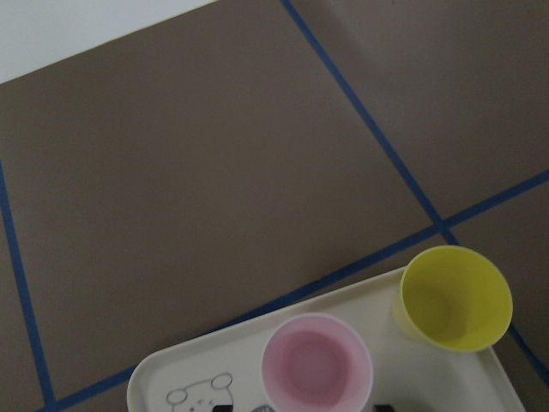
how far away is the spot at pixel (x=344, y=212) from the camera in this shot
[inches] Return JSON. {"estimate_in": 16.1}
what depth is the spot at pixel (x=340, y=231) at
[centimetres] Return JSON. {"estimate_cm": 40.1}
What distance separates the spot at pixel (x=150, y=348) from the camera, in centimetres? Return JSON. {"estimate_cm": 36.9}
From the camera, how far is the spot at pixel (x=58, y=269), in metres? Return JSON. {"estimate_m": 0.405}
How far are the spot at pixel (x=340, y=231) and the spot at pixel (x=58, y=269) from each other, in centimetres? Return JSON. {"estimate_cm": 28.9}
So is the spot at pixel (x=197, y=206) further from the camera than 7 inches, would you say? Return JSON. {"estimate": true}
